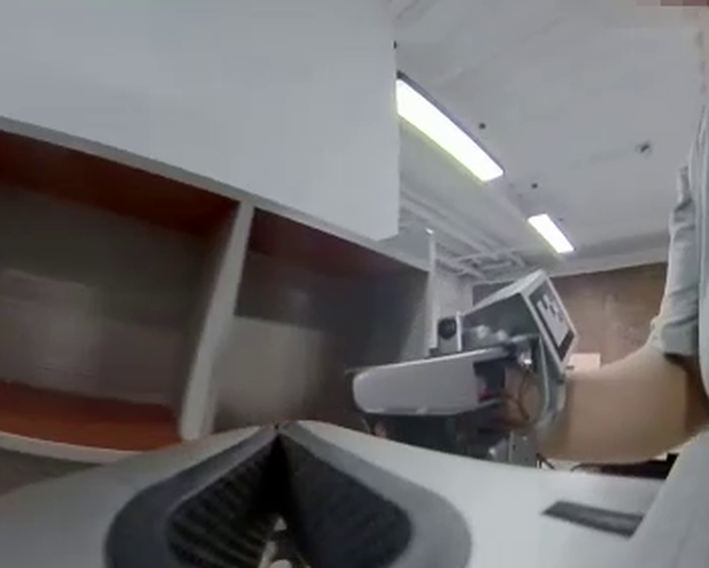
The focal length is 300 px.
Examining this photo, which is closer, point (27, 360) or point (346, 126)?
point (27, 360)

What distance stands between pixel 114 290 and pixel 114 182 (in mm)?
120

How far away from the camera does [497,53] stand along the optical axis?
5.086 feet

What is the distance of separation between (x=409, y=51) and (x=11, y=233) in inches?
81.02

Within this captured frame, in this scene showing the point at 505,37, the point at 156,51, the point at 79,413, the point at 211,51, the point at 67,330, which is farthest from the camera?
the point at 505,37

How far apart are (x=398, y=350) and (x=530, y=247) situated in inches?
188.21

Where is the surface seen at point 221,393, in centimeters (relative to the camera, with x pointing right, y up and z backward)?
(-14.7, -12.9, -31.6)

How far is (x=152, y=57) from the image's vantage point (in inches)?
11.41

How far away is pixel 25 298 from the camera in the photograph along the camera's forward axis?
0.182 metres

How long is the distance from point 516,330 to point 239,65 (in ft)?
1.598

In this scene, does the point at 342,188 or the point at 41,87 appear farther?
the point at 342,188

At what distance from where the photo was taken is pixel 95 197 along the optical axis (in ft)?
0.690

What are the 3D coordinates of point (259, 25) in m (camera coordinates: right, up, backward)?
(-0.134, 0.452, -0.414)

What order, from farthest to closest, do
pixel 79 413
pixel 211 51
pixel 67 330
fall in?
pixel 211 51 → pixel 67 330 → pixel 79 413

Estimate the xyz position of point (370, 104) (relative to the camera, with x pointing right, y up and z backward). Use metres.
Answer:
(0.047, 0.357, -0.572)

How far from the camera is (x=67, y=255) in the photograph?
0.214m

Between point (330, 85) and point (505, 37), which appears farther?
point (505, 37)

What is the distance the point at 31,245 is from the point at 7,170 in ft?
0.261

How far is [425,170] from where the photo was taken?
2851 mm

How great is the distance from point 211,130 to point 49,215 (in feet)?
0.756

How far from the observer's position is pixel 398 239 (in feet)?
1.430

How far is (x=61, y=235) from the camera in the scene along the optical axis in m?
0.210

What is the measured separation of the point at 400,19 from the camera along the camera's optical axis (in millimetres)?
1378
